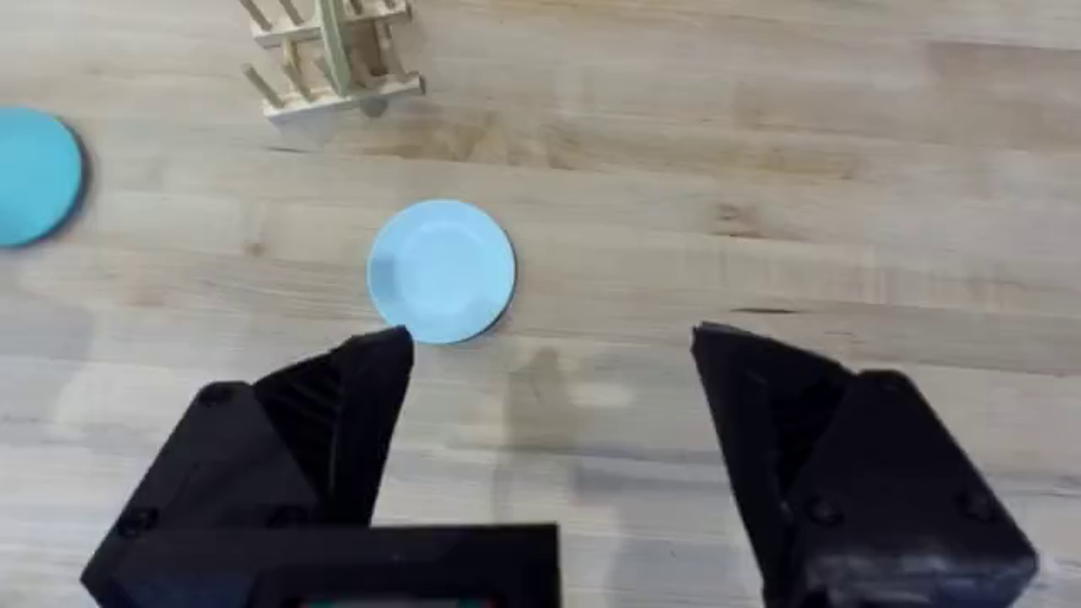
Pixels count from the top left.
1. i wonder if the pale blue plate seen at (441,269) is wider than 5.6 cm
Yes
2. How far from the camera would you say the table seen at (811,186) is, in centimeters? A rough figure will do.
Roughly 50 cm.
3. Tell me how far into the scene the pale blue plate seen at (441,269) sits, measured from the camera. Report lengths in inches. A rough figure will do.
Around 19 in.
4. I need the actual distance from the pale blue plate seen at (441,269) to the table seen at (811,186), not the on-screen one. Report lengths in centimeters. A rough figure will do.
The distance is about 30 cm.
